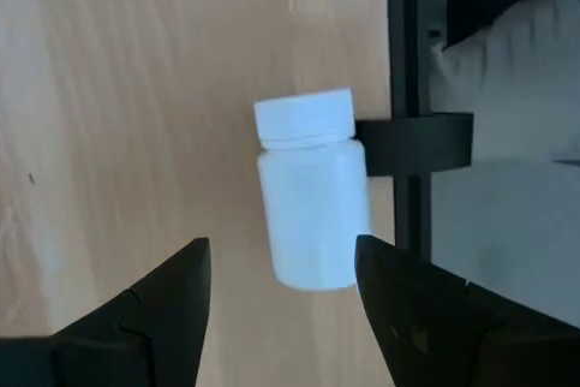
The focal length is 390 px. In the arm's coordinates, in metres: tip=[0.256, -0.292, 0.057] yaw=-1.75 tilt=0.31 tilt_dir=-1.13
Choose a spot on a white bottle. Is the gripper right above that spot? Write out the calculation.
White bottle: pixel (311, 168)
Going straight down, the gripper lands at: (234, 202)
Offset right in the image ≈ 0.018 m
Offset up in the image ≈ 0.019 m
Image right, in the arm's axes = (cos(yaw), sin(yaw)) = (cos(-1.75), sin(-1.75)) = (-0.178, -0.984)
Image up, in the arm's axes = (-sin(yaw), cos(yaw)) = (0.984, -0.178)
Move = offset right × image right + offset up × image up = 0.018 × (-0.178, -0.984) + 0.019 × (0.984, -0.178) = (0.015, -0.021) m
New position = tip + move = (0.256, -0.292) + (0.015, -0.021) = (0.271, -0.313) m
Distance to move = √(0.015² + (-0.021)²) = 0.026 m
Lined up (within 0.02 m)? 0.026 ≥ 0.02, so no
